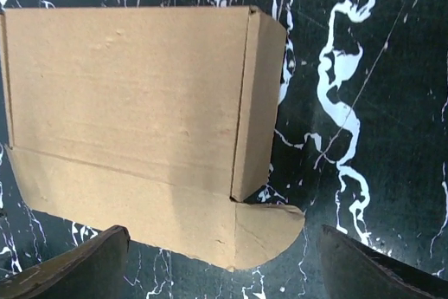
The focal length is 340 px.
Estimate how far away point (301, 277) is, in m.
0.230
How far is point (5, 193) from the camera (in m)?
0.343
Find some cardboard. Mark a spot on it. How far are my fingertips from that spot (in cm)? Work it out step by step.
Where the fingertips would meet: pixel (223, 237), depth ≈ 14.9 cm
Cardboard: pixel (142, 108), depth ≈ 18.8 cm
Forward = object depth - fingertip depth = 18.8 - 14.9 = 3.9 cm
Right of the fingertips ≈ -4.6 cm
Down from the fingertips ≈ -6.6 cm
Distance = sqrt(forward^2 + right^2 + down^2) = sqrt(3.9^2 + (-4.6)^2 + (-6.6)^2) = 8.9 cm
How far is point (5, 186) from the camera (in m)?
0.340
